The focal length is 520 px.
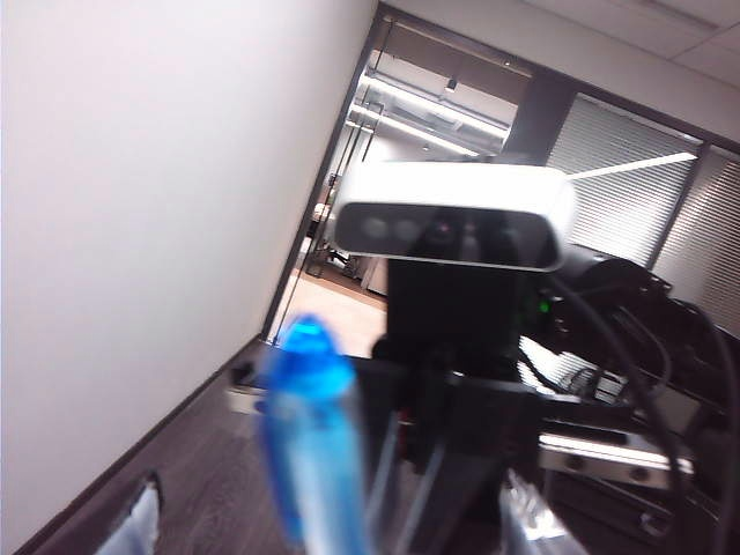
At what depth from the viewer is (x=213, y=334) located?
1.71m

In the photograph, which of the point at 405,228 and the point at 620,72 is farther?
the point at 620,72

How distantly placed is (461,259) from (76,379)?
1.08 metres

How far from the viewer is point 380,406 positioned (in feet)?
0.60

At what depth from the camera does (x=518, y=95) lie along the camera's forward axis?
2704 millimetres

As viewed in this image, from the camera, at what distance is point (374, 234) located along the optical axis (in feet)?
0.55

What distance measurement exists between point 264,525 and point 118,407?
51.6cm

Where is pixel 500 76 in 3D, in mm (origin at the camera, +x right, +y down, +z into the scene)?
(615, -1034, 2697)

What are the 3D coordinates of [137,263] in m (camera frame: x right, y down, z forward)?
(-0.500, -0.033, 1.086)

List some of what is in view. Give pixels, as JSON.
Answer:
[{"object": "blurred blue cap", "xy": [310, 368]}]

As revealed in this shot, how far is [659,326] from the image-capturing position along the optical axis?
12.20 inches

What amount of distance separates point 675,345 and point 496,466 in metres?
0.21

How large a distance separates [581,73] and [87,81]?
2472mm

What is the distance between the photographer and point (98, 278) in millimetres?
975

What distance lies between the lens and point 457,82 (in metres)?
2.72

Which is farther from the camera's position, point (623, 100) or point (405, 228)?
point (623, 100)

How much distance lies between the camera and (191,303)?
143.8 cm

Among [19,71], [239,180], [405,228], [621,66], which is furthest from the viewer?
[621,66]
